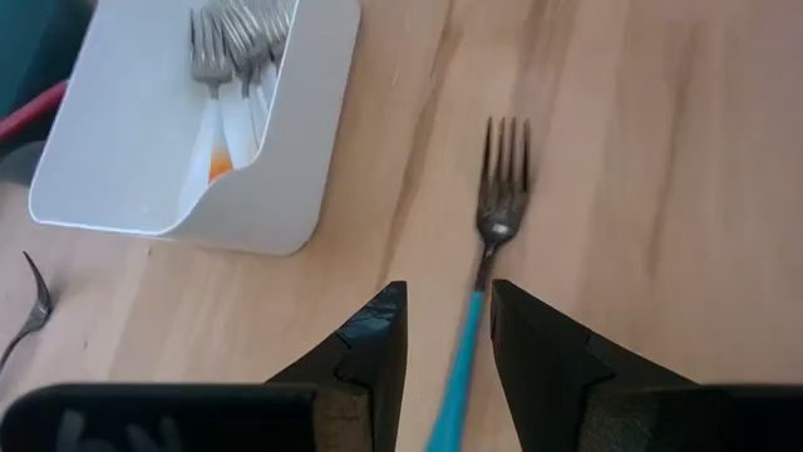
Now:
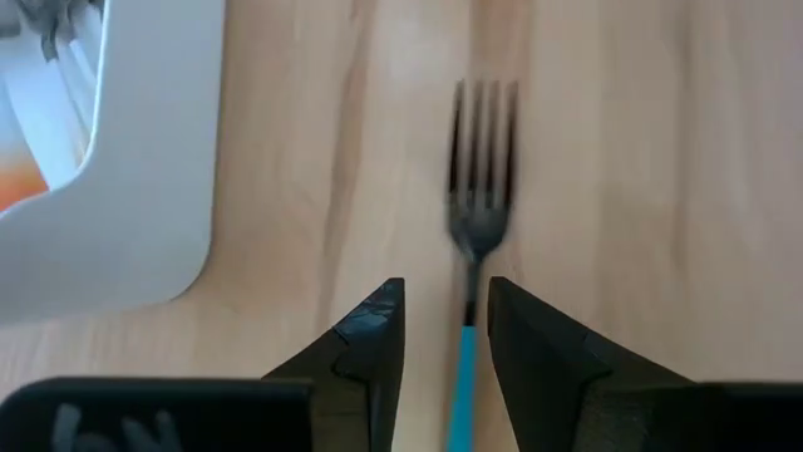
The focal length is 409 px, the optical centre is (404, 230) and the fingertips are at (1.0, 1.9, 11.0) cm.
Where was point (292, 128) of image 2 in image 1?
[382, 144]
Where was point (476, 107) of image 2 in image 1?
[500, 137]
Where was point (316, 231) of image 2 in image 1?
[387, 218]
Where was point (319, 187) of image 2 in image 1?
[393, 186]
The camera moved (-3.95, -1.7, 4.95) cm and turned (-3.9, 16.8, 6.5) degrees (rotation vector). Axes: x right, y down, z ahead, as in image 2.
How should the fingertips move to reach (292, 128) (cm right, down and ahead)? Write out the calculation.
Same point in image 1: (382, 144)
Lens distortion: small
With the camera's turn undone = (382, 144) rotated by (3.9, -16.8, -6.5) degrees = (242, 118)
Parallax in x = 242 - 292 = -50 px
Pixels from centre = 242 - 404 = -162 px
Depth = (focal length * move right - pixels from centre * move ahead) / parallax = (409 * (-3.95) - (-162) * 4.95) / (-50) = (-1615.55 - (-801.9)) / (-50) = -813.65 / (-50) = 16.3 cm
Right of the camera = (x - centre x) * depth / focal length = (292 - 404) * 16.3 / 409 = -4.5 cm
Down from the camera = (y - centre y) * depth / focal length = (128 - 230) * 16.3 / 409 = -4.1 cm
From the fingertips = (right, down, depth) - fingertips = (-4.5, -4.1, 16.3) - (1.0, 1.9, 11.0) = (-5.5, -6.0, 5.3) cm
Between the fingers? no
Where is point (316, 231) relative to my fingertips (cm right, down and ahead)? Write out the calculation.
Same point in image 1: (387, 218)
Lens distortion: small
With the camera's turn undone = (387, 218) rotated by (3.9, -16.8, -6.5) degrees = (259, 198)
Parallax in x = 259 - 316 = -57 px
Pixels from centre = 259 - 404 = -145 px
Depth = (focal length * move right - pixels from centre * move ahead) / parallax = (409 * (-3.95) - (-145) * 4.95) / (-57) = (-1615.55 - (-717.75)) / (-57) = -897.8 / (-57) = 15.8 cm
Right of the camera = (x - centre x) * depth / focal length = (316 - 404) * 15.8 / 409 = -3.4 cm
Down from the camera = (y - centre y) * depth / focal length = (231 - 230) * 15.8 / 409 = 0.0 cm
From the fingertips = (right, down, depth) - fingertips = (-3.4, 0.0, 15.8) - (1.0, 1.9, 11.0) = (-4.4, -1.9, 4.8) cm
Between the fingers? no
